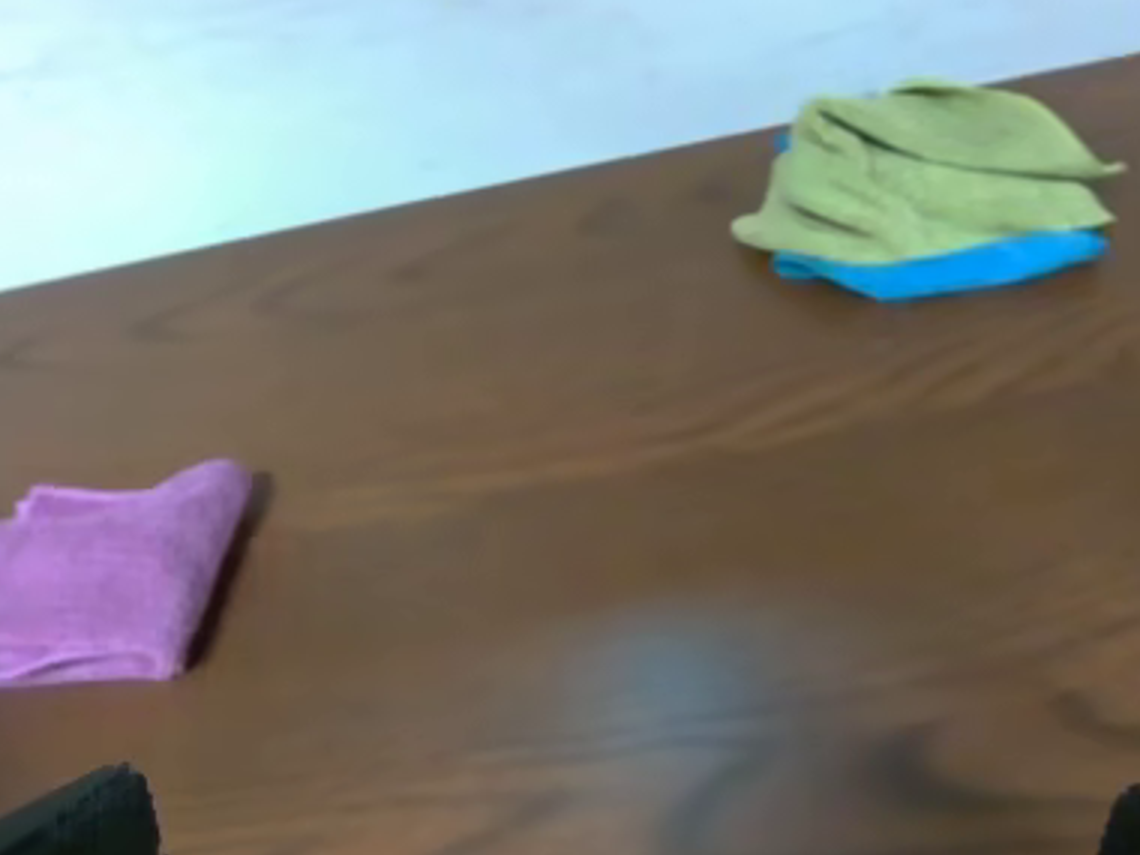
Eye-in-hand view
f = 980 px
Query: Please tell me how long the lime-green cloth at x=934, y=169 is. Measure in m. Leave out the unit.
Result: 0.193
